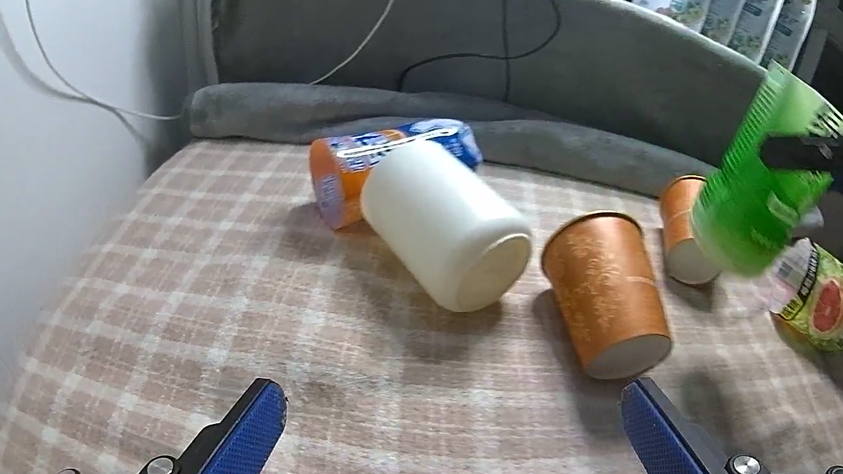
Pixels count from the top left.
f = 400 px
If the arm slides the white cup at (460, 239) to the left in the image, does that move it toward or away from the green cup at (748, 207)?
Away from.
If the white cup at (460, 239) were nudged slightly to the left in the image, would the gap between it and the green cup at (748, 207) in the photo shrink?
No.
